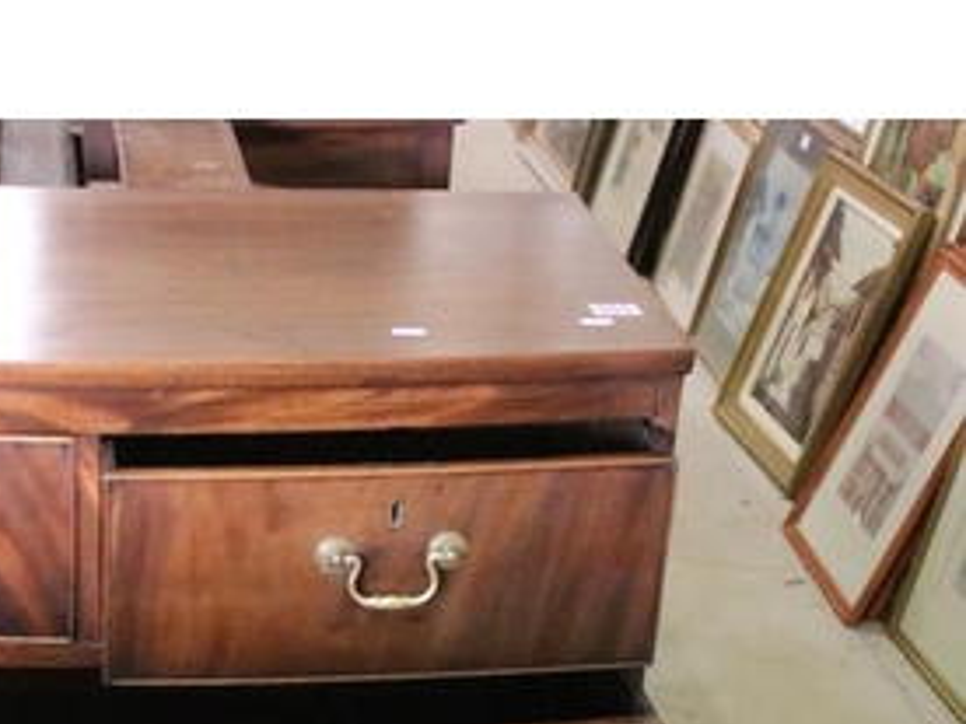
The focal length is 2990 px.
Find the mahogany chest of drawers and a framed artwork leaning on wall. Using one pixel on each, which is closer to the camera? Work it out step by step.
Mahogany chest of drawers: pixel (92, 669), depth ≈ 257.7 cm
Framed artwork leaning on wall: pixel (820, 320), depth ≈ 434.9 cm
Comparison: 257.7 < 434.9
Answer: mahogany chest of drawers
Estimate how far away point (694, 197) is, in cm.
517.2
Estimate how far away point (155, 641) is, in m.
2.381
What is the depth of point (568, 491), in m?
2.335
